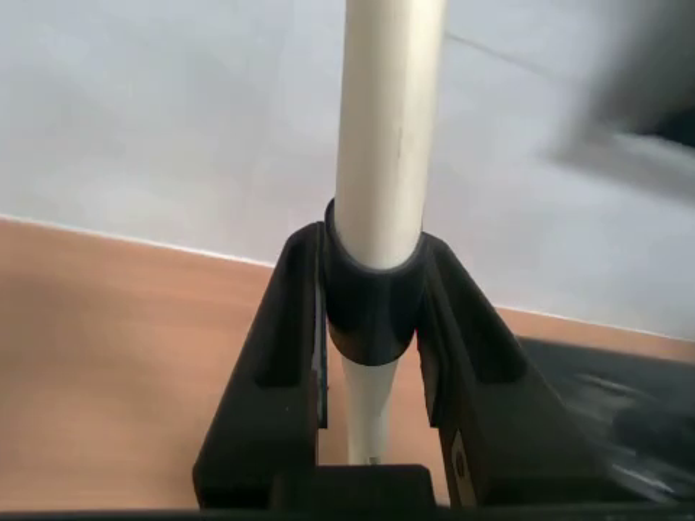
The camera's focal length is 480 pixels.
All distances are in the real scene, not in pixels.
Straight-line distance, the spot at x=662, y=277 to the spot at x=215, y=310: 91 centimeters.
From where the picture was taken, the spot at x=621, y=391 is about 85 centimeters away.
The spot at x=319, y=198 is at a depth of 71 centimeters.
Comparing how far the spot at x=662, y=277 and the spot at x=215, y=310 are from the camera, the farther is the spot at x=662, y=277.
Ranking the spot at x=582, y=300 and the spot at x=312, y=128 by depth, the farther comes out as the spot at x=582, y=300.
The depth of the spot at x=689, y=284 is 102 centimeters.
